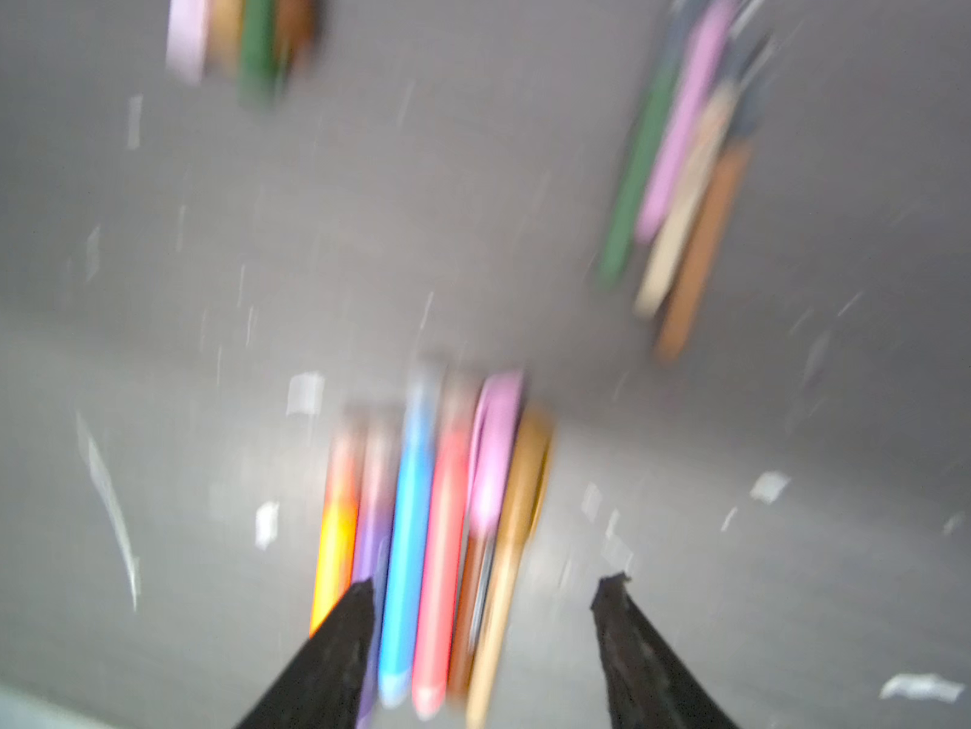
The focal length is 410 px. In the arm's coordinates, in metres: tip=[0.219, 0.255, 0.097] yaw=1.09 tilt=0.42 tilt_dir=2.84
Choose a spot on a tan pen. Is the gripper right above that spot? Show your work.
Tan pen: pixel (534, 434)
Where the gripper would land: (501, 486)
Error right in the picture ≈ 0.014 m
Error up in the picture ≈ 0.021 m
Picture right, in the arm's axes = (cos(yaw), sin(yaw)) = (cos(1.09), sin(1.09)) = (0.462, 0.887)
Picture up, in the arm's axes = (-sin(yaw), cos(yaw)) = (-0.887, 0.462)
Move = error right × picture right + error up × picture up = 0.014 × (0.462, 0.887) + 0.021 × (-0.887, 0.462) = (-0.012, 0.022) m
Target = tip + move = (0.219, 0.255) + (-0.012, 0.022) = (0.207, 0.277) m
Length of the move = √((-0.012)² + 0.022²) = 0.025 m
Lined up (within 0.02 m)? 0.025 ≥ 0.02, so no
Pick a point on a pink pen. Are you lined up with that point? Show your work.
Pink pen: pixel (709, 39)
Where the gripper would land: (501, 486)
Error right in the picture ≈ 0.083 m
Error up in the picture ≈ 0.170 m
Picture right, in the arm's axes = (cos(yaw), sin(yaw)) = (cos(1.09), sin(1.09)) = (0.462, 0.887)
Picture up, in the arm's axes = (-sin(yaw), cos(yaw)) = (-0.887, 0.462)
Move = error right × picture right + error up × picture up = 0.083 × (0.462, 0.887) + 0.170 × (-0.887, 0.462) = (-0.112, 0.152) m
Target = tip + move = (0.219, 0.255) + (-0.112, 0.152) = (0.107, 0.407) m
Length of the move = √((-0.112)² + 0.152²) = 0.189 m
Lined up (within 0.02 m)? 0.189 ≥ 0.02, so no
